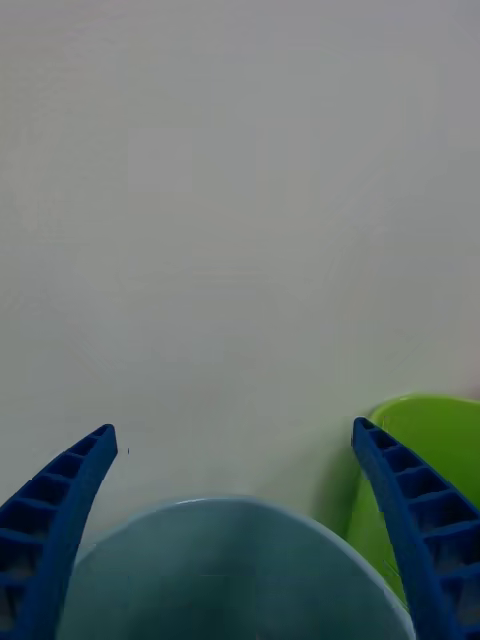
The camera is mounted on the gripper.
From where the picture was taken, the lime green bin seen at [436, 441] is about 34.5 cm away.
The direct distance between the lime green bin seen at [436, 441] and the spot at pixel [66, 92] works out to 36.7 cm.
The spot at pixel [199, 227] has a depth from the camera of 20.3 cm.
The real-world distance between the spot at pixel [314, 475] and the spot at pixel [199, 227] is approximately 21.4 cm.
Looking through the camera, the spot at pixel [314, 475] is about 30.7 cm away.
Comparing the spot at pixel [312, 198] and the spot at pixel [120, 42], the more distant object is the spot at pixel [312, 198].
